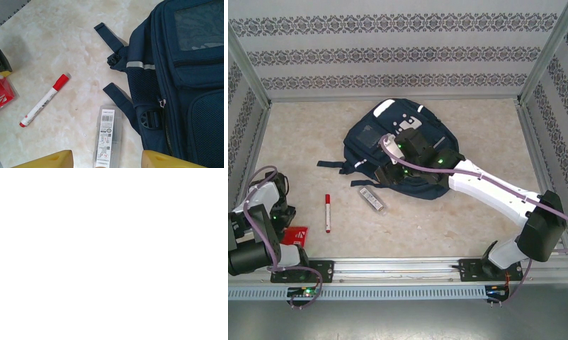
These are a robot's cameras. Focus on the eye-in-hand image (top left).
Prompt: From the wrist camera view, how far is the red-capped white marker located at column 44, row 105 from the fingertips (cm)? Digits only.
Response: 29.1

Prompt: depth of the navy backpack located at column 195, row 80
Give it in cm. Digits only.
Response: 22.5

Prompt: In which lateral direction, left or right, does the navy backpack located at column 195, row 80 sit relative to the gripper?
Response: right

